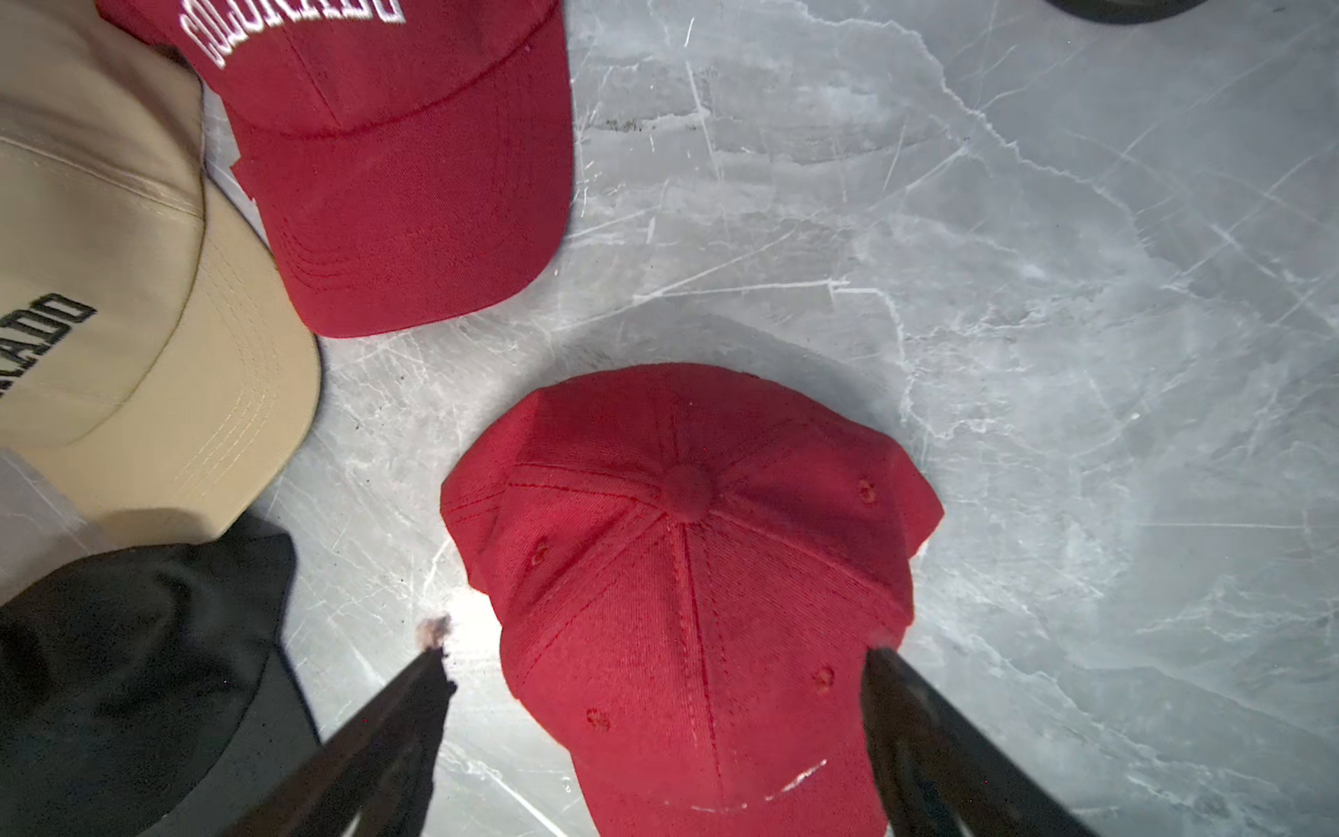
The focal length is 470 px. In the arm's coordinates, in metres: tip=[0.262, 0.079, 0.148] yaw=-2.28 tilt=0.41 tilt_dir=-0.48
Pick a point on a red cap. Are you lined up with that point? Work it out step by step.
Red cap: pixel (690, 527)
Where the gripper would land: (672, 584)
Offset right in the picture: about 0.005 m
Offset up in the picture: about 0.015 m
Picture right, in the arm's axes = (cos(yaw), sin(yaw)) = (cos(-2.28), sin(-2.28)) = (-0.651, -0.759)
Picture up, in the arm's axes = (-sin(yaw), cos(yaw)) = (0.759, -0.651)
Move = offset right * picture right + offset up * picture up = 0.005 * (-0.651, -0.759) + 0.015 * (0.759, -0.651) = (0.008, -0.014) m
Goal = tip + move = (0.262, 0.079) + (0.008, -0.014) = (0.270, 0.065) m
Distance to move = sqrt(0.008^2 + (-0.014)^2) = 0.016 m
Lined up (within 0.02 m)? 0.016 < 0.02, so yes
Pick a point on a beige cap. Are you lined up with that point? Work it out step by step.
Beige cap: pixel (160, 367)
Where the gripper would land: (672, 584)
Offset right in the picture: about -0.259 m
Offset up in the picture: about 0.057 m
Picture right, in the arm's axes = (cos(yaw), sin(yaw)) = (cos(-2.28), sin(-2.28)) = (-0.651, -0.759)
Picture up, in the arm's axes = (-sin(yaw), cos(yaw)) = (0.759, -0.651)
Move = offset right * picture right + offset up * picture up = -0.259 * (-0.651, -0.759) + 0.057 * (0.759, -0.651) = (0.212, 0.159) m
Goal = tip + move = (0.262, 0.079) + (0.212, 0.159) = (0.474, 0.238) m
Distance to move = sqrt(0.212^2 + 0.159^2) = 0.265 m
Lined up (within 0.02 m)? 0.265 >= 0.02, so no
